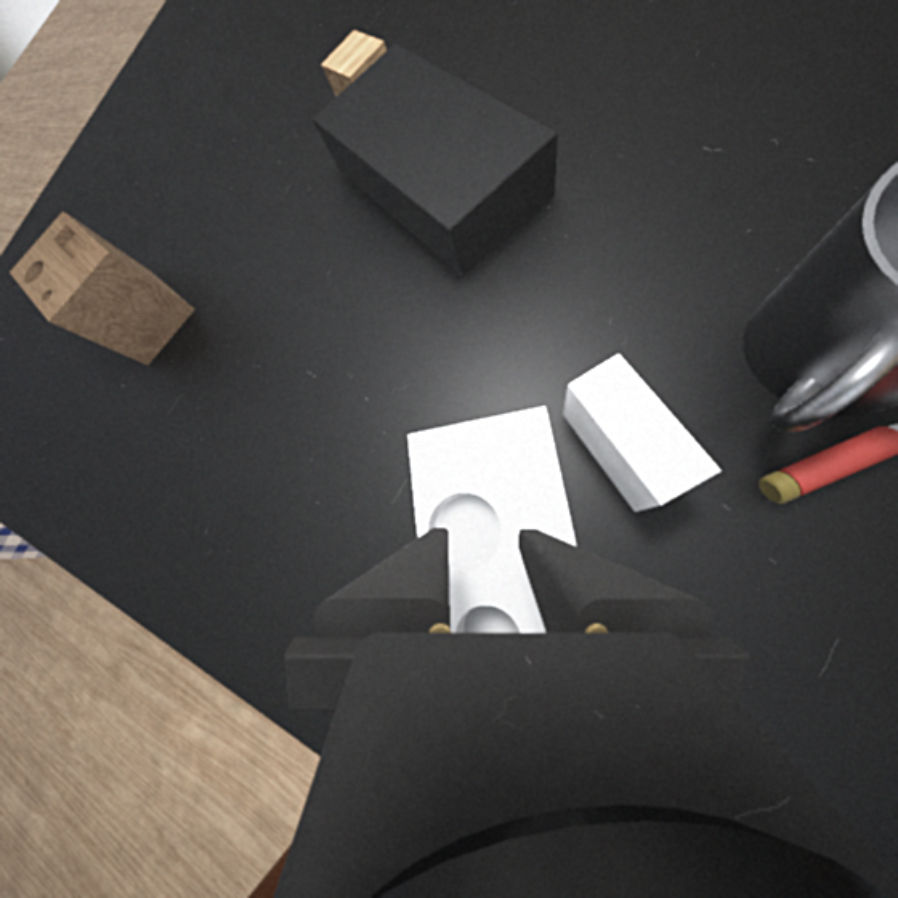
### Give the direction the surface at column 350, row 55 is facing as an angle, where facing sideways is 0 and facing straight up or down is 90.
90 deg

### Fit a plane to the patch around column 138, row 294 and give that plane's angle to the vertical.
0 deg

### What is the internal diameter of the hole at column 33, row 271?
2 cm

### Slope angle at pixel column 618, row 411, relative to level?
0 deg

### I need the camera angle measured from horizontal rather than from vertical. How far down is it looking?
70 deg

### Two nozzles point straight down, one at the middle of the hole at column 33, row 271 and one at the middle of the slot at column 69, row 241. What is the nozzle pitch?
4 cm

